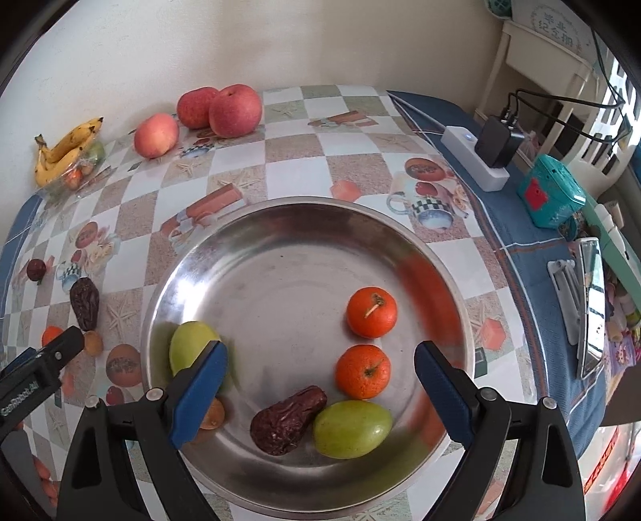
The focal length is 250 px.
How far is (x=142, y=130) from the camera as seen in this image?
232 mm

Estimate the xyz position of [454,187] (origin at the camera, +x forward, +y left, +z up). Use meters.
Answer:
(0.237, -0.153, 0.100)

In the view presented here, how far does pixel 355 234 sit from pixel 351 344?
0.09 m

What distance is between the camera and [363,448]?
114 mm

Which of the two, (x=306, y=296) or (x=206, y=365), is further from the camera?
(x=306, y=296)

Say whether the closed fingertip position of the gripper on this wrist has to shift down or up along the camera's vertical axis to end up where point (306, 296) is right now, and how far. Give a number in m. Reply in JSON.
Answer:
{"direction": "up", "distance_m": 0.020}

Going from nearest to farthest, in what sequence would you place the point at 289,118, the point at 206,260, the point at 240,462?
the point at 240,462 → the point at 206,260 → the point at 289,118

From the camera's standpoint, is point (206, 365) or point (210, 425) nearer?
point (206, 365)

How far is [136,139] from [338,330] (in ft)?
1.21

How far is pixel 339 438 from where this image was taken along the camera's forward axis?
0.383ft

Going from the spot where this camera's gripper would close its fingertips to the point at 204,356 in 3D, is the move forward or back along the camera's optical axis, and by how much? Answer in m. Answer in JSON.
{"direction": "back", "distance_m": 0.037}

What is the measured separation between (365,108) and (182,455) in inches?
18.46

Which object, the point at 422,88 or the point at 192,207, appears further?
the point at 422,88

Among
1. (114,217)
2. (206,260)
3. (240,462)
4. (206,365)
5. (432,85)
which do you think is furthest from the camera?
(432,85)

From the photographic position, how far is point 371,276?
197 millimetres

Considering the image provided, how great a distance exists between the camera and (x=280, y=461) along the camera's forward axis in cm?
13.4

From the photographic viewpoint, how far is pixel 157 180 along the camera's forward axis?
24.4 centimetres

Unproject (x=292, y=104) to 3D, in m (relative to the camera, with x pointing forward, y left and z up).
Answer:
(0.328, 0.043, 0.277)

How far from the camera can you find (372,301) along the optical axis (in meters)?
0.16

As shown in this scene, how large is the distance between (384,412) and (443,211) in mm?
201

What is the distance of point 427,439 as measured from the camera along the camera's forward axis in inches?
4.84

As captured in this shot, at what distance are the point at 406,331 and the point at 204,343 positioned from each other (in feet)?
0.47

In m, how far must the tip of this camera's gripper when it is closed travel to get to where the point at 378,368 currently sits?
0.04

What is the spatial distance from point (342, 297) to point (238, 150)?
0.22m

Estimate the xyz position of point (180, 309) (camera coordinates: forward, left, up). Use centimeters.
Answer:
(16.7, 10.7, -2.6)

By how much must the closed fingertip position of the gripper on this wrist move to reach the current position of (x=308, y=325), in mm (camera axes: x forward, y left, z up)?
(52, 9, -1)

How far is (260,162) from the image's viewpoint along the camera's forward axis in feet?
0.81
